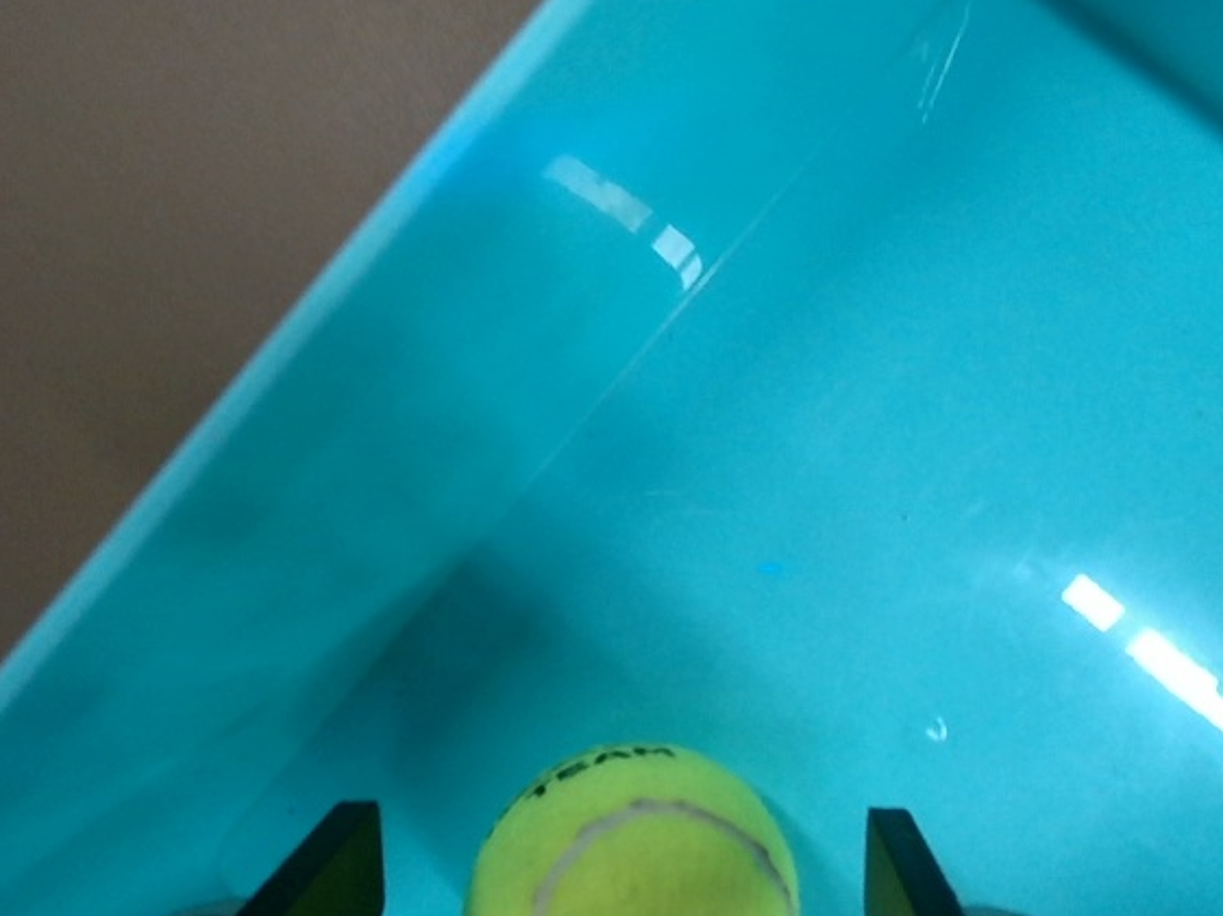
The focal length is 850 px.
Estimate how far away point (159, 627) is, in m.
0.133
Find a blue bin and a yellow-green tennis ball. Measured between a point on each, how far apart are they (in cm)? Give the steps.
Blue bin: at (843, 397), depth ≈ 20.1 cm
Yellow-green tennis ball: at (629, 910), depth ≈ 13.7 cm
Gap across the image ≈ 10.4 cm
Depth gap = 20.1 - 13.7 = 6.4 cm
Distance = √(gap across the image² + depth gap²) = √(10.4² + 6.4²) = 12.2 cm
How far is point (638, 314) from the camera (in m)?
0.190
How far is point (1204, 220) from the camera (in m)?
0.193
